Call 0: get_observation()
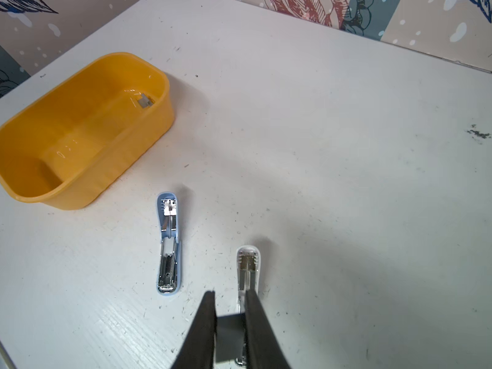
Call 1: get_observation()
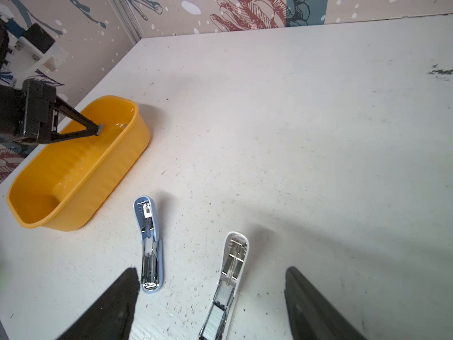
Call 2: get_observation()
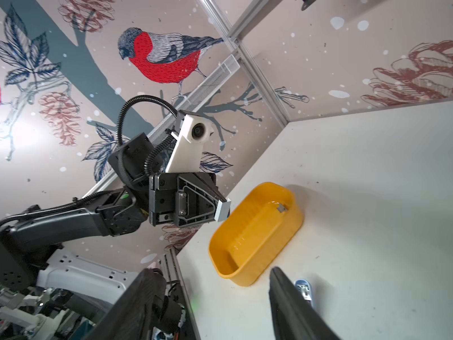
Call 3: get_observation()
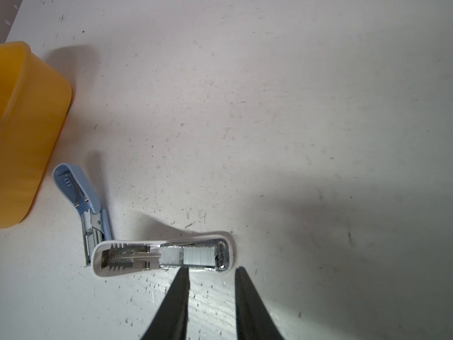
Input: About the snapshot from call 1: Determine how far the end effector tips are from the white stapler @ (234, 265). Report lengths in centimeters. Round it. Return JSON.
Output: {"result_cm": 13}
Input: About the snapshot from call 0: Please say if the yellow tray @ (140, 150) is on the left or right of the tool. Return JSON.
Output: {"result": "left"}
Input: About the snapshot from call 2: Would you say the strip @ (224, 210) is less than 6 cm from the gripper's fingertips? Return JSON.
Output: {"result": false}
